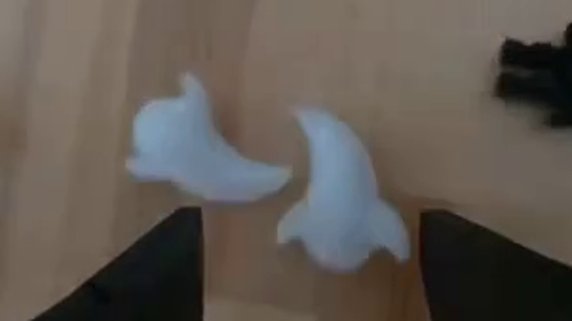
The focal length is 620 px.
Query: does pixel (457,276) sit further than 5 cm away from the lens
Format: JSON
Result: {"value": true}
Query: What's the depth of pixel (457,73) in this frame? Measure in cm. Format: JSON
Result: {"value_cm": 11.7}
Query: Give me the range from the camera to pixel (57,122). Measure in cm. Format: JSON
Result: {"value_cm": 13.3}
Query: Calculate the distance from pixel (154,111) to pixel (29,297). Measure in cm. Format: JSON
Result: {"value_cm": 5.1}
